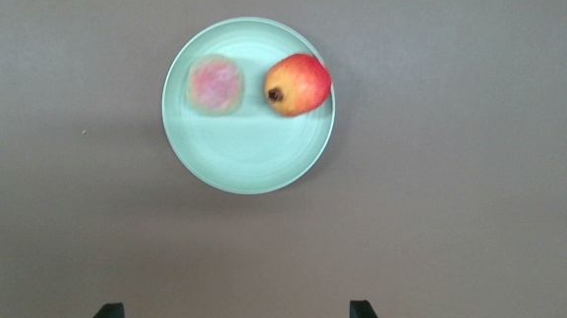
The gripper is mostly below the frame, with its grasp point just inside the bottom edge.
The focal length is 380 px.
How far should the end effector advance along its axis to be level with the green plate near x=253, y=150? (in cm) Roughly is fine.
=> 37 cm
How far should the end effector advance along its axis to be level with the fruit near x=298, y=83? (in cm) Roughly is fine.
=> 29 cm
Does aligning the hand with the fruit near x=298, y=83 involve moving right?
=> yep
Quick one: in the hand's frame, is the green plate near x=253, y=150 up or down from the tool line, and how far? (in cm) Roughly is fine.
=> up by 4 cm
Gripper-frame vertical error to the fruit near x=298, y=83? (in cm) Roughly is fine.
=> up by 13 cm
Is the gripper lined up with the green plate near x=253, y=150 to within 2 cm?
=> nope
